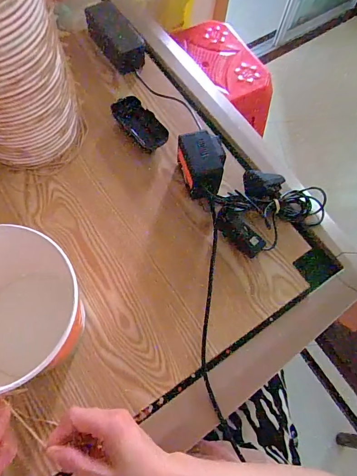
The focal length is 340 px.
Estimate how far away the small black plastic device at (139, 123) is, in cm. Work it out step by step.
Opposite edges: (118, 99), (161, 146)
Actual size: about 10.7 cm
Size in the image = sqrt((161 - 118)^2 + (146 - 99)^2) = 64 px
Distance from the camera = focal length * actual size / size in the image = 340 * 10.7 / 64 = 56.8 cm
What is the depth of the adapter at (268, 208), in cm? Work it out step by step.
Opposite edges: (228, 239), (322, 189)
Actual size: about 16.2 cm
Size in the image = sqrt((322 - 228)^2 + (239 - 189)^2) = 106 px
Distance from the camera = focal length * actual size / size in the image = 340 * 16.2 / 106 = 52.0 cm
